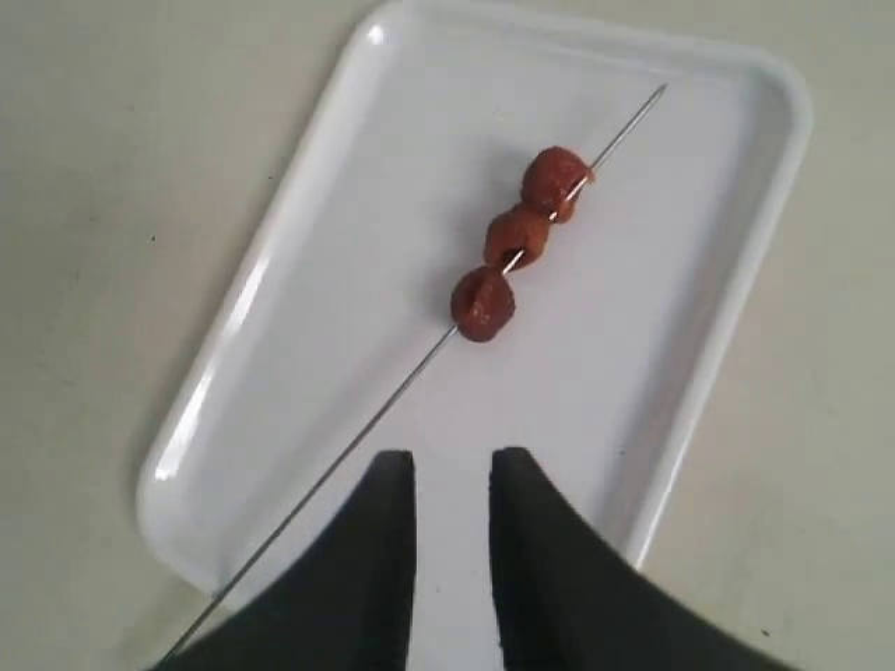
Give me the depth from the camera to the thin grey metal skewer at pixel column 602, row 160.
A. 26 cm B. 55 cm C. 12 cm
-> A
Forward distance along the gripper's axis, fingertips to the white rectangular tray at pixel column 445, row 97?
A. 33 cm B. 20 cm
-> B
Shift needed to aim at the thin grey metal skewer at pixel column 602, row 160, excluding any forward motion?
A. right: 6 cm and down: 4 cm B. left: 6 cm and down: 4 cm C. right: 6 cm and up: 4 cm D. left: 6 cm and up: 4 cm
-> C
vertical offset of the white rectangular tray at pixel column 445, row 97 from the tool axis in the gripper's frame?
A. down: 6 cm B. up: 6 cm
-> B
